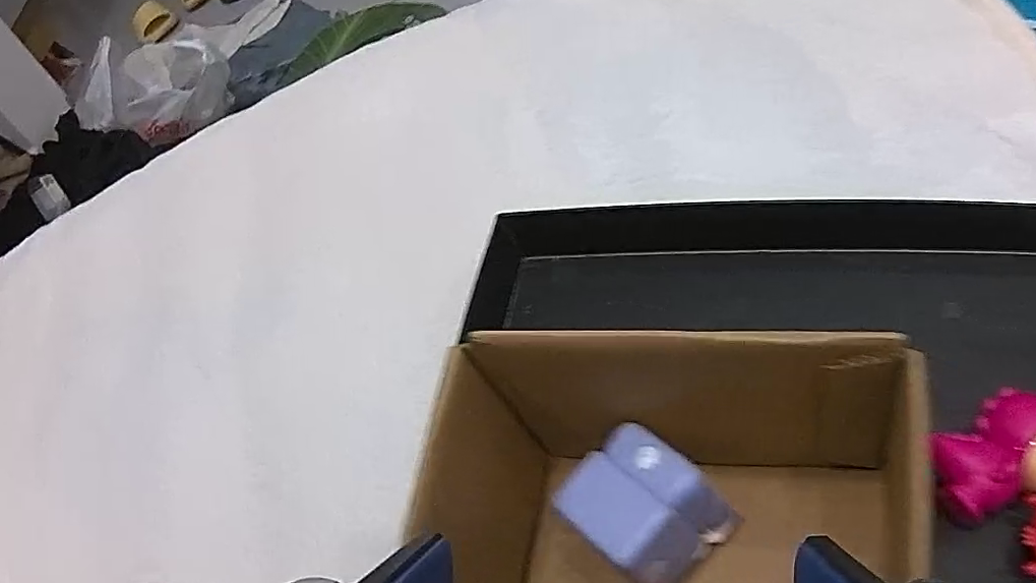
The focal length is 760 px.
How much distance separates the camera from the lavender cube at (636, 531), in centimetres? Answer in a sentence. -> Seen from the camera, the lavender cube at (636, 531) lies at a depth of 25.9 centimetres.
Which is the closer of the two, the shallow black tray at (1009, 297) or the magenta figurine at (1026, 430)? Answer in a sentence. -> Looking at the shallow black tray at (1009, 297) and the magenta figurine at (1026, 430), the camera sits closer to the magenta figurine.
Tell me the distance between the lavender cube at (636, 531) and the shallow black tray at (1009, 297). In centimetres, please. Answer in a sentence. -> Measured in 3D, the distance from the lavender cube at (636, 531) to the shallow black tray at (1009, 297) is 21.1 centimetres.
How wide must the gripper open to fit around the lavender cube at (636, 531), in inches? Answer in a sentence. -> The lavender cube at (636, 531) is roughly 1.1 inches across.
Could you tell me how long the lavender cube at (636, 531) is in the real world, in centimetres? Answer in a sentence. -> Taking its longest dimension, the lavender cube at (636, 531) measures about 5.8 centimetres.
